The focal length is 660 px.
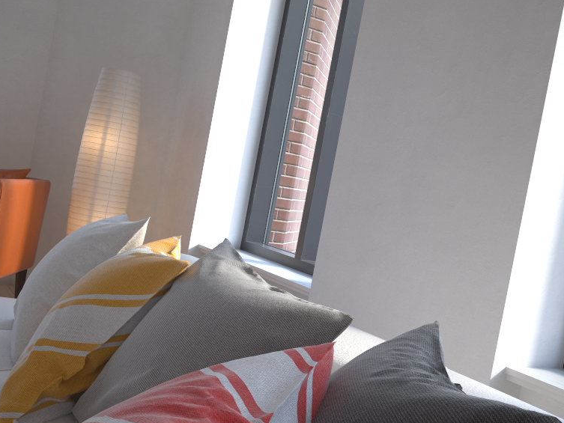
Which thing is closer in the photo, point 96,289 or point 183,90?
point 96,289

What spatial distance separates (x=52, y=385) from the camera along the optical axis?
1.39 metres

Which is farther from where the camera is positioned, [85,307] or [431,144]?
[431,144]

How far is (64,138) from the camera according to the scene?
465 centimetres

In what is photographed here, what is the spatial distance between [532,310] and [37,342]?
4.70ft

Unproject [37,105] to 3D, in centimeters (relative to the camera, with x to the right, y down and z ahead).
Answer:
(-172, -74, 468)

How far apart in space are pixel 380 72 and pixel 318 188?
102 cm

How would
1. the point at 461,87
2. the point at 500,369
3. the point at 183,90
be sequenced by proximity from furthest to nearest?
the point at 183,90 → the point at 461,87 → the point at 500,369

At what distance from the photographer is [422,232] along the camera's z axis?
90.8 inches

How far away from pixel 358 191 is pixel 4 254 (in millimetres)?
2032

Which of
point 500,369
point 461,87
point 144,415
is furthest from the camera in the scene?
point 461,87

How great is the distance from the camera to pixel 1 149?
4.60 m

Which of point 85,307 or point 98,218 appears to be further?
point 98,218

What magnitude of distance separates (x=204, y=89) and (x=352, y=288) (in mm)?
1967

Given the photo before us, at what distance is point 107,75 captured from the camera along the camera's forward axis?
405 centimetres

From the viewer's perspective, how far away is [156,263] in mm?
1447

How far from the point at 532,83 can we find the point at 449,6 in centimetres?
52

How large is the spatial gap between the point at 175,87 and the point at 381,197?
2360mm

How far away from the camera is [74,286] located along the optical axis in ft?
5.13

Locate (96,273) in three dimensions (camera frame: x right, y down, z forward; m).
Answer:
(-0.43, 0.14, 1.54)

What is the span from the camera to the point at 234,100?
13.0 ft

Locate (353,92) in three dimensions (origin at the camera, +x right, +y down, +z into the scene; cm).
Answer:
(30, -50, 276)

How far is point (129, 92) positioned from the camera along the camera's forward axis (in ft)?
13.3
